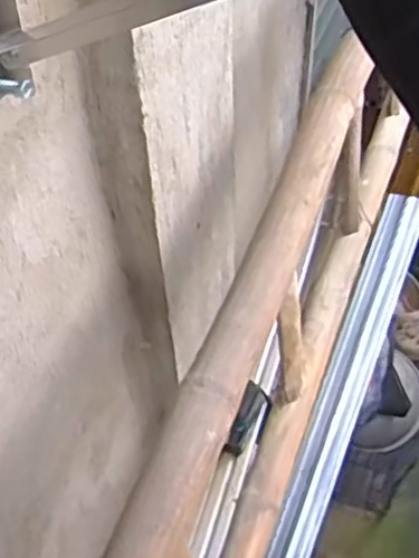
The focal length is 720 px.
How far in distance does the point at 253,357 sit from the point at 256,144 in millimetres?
704

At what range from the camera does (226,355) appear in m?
0.646

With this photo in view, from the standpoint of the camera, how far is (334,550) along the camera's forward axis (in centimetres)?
245.3

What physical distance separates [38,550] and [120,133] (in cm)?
48.9

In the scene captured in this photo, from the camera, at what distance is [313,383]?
1.005 m

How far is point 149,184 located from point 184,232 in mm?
150

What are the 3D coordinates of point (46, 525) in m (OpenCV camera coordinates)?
(-0.190, 0.284, 0.830)

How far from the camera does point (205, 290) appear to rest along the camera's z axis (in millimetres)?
1024

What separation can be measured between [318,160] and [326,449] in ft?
3.613

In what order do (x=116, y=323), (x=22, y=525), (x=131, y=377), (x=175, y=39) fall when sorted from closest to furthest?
(x=175, y=39) < (x=22, y=525) < (x=116, y=323) < (x=131, y=377)

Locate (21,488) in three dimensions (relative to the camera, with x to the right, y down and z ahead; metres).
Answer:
(-0.197, 0.218, 0.745)

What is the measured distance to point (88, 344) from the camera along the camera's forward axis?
82.7 cm

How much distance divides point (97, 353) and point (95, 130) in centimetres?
29.5

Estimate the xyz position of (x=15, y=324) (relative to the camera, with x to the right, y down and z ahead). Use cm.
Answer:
(-17.8, 4.1, 64.6)

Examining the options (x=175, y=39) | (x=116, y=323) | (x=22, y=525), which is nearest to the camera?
(x=175, y=39)

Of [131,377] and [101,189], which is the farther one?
[131,377]

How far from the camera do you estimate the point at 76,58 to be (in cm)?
62.3

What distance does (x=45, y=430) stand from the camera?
765 millimetres

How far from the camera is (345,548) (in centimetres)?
246.9

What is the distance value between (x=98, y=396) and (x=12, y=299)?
0.997 ft

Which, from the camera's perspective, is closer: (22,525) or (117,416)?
(22,525)

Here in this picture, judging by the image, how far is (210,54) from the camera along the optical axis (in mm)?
792

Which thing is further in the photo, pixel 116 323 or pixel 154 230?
pixel 116 323
